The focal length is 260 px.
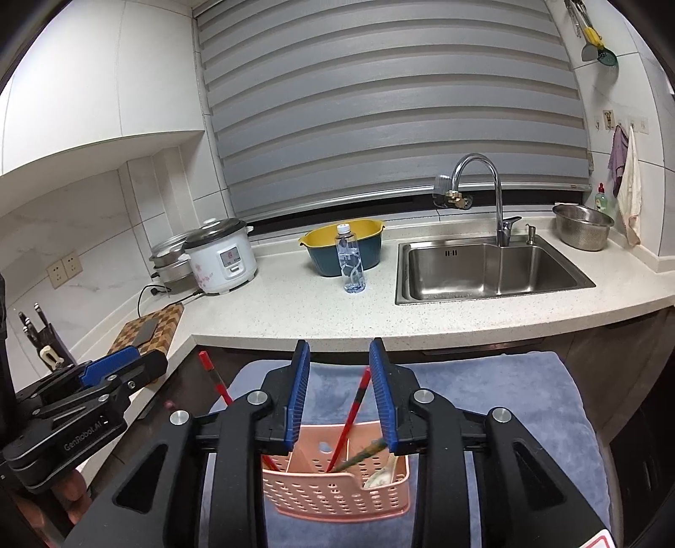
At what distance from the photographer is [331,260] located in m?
0.777

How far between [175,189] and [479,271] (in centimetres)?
138.8

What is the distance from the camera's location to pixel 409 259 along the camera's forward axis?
2.840 ft

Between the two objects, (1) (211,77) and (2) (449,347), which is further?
(1) (211,77)

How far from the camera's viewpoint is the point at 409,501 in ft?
0.778

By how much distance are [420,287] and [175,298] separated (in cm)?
98.7

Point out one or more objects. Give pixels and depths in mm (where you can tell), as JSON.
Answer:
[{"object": "blue towel", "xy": [506, 404]}, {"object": "chopsticks", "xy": [341, 440], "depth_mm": 245}]

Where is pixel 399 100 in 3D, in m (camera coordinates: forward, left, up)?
(0.789, -0.226, 0.691)

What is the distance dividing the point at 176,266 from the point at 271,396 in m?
1.029

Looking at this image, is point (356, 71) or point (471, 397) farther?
point (356, 71)

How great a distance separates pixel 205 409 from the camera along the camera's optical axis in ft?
2.217

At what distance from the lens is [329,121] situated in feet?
2.899

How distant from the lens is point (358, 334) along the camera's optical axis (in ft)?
1.768

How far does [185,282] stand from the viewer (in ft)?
3.178

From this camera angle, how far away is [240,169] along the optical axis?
1049mm

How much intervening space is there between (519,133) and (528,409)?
98.5cm

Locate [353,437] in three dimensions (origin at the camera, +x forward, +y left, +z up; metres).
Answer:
(0.249, -0.015, -0.167)

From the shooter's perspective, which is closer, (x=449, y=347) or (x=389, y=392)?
(x=389, y=392)
